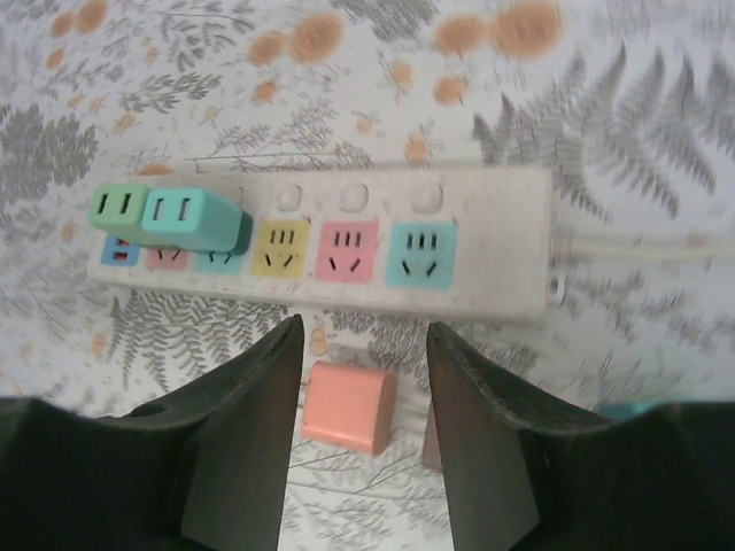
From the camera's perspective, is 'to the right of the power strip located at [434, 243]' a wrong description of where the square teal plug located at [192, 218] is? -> yes
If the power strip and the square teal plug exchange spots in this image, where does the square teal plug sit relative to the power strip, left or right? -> right
